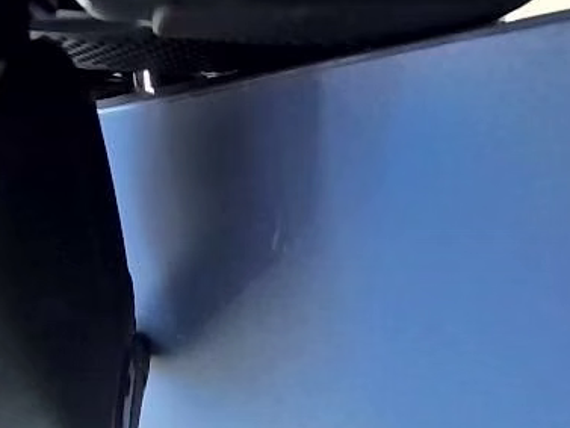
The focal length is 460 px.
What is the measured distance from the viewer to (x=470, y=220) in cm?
6.4

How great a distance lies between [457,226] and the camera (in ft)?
0.21

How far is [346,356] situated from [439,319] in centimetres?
1.7

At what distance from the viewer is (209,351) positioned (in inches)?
3.55

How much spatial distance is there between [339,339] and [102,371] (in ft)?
0.13

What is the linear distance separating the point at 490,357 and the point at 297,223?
0.111 ft

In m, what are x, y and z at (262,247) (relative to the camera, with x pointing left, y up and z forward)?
(0.004, -0.005, 0.074)

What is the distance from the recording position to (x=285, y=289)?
7.7 centimetres

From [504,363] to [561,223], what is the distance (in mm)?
23

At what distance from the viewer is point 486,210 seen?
0.06 meters

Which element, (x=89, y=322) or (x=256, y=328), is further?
(x=256, y=328)

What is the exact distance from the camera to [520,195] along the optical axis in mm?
61

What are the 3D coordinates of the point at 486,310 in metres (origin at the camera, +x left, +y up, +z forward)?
(-0.028, -0.013, 0.068)

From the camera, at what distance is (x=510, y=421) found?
7.4 centimetres

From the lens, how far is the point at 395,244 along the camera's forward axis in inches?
2.67

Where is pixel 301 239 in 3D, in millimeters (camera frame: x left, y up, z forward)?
(-2, -4, 72)

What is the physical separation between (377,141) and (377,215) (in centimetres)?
1.1

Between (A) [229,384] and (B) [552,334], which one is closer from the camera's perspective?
(B) [552,334]

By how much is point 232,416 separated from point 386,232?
0.06 meters

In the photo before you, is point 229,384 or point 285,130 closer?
point 285,130

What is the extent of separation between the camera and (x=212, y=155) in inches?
2.85
